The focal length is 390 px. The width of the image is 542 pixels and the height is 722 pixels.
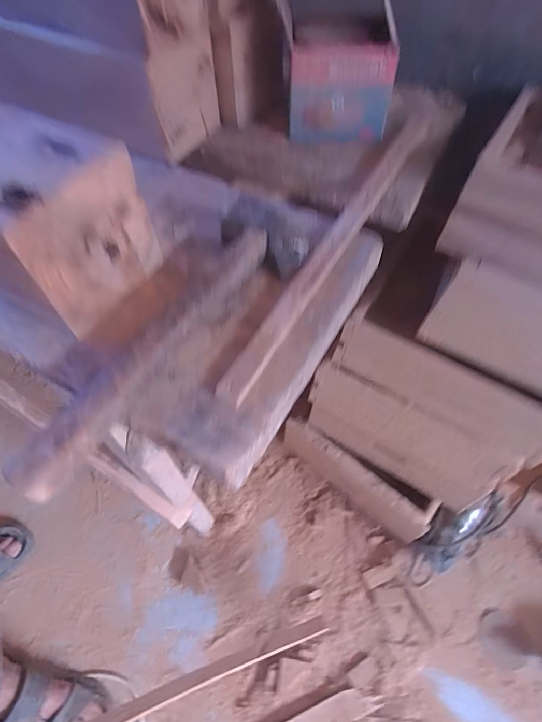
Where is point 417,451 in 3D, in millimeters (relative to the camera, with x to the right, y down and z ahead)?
(270, 168, 718)

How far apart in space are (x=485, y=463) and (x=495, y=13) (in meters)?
0.713

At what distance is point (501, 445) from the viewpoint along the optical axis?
1.967 ft

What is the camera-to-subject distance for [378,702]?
2.381 feet

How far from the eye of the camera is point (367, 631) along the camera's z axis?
0.790 m

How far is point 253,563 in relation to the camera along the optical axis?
2.848ft

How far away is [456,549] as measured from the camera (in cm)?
78.9

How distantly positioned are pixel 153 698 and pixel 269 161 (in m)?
0.658

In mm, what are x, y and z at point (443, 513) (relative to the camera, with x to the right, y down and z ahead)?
(373, 329, 840)

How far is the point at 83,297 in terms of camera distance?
0.327 metres

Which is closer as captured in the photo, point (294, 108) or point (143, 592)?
point (294, 108)

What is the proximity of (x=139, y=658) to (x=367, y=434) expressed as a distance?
0.629 metres

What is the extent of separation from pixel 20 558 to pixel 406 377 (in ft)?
2.915

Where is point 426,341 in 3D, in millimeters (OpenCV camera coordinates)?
(235, -30, 588)

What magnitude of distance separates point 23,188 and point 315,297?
0.804 ft

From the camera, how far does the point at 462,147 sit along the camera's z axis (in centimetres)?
74.9

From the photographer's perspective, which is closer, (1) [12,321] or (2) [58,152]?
(2) [58,152]

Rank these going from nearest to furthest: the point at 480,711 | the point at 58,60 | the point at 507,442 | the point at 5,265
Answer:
1. the point at 5,265
2. the point at 58,60
3. the point at 507,442
4. the point at 480,711

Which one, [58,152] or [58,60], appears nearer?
[58,152]

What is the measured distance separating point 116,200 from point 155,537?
2.590 ft

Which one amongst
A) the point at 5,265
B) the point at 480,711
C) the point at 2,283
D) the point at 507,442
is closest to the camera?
the point at 5,265

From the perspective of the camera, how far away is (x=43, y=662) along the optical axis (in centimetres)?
76.2

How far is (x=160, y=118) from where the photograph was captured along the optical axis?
474 millimetres
